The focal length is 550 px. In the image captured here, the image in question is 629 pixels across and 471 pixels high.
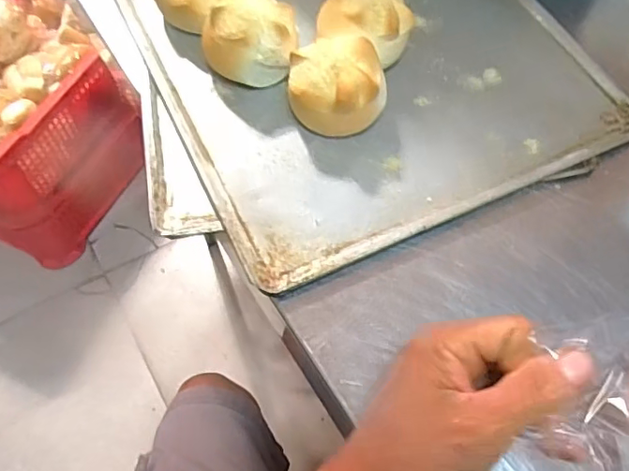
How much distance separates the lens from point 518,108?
434 millimetres

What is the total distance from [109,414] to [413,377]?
897mm

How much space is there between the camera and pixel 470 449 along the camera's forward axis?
0.777ft

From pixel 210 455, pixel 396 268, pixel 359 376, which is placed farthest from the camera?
pixel 210 455

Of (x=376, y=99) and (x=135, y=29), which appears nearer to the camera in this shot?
(x=376, y=99)

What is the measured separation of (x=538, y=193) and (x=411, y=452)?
24.0 cm

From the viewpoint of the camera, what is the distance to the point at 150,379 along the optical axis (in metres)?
1.04

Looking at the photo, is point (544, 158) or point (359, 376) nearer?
point (359, 376)

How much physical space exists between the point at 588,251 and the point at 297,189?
0.687 ft

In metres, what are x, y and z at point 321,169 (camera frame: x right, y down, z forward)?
(0.005, -0.049, 0.403)

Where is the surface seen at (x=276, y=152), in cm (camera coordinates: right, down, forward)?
(-2.8, -6.2, 40.8)

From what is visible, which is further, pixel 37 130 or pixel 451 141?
pixel 37 130

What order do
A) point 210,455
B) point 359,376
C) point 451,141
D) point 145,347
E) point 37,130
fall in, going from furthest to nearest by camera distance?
point 145,347 → point 37,130 → point 210,455 → point 451,141 → point 359,376

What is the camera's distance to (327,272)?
361 millimetres

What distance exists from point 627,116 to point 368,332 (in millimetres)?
272

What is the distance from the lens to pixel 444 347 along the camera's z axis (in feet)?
0.87

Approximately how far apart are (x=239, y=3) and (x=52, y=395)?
901 millimetres

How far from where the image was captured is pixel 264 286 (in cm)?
35.3

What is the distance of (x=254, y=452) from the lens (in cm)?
55.4

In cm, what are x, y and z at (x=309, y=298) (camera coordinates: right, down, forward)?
(-0.3, 4.1, 36.1)

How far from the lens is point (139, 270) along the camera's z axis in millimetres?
1138

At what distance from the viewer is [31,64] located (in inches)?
40.39

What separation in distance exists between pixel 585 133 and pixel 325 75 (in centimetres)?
20.8
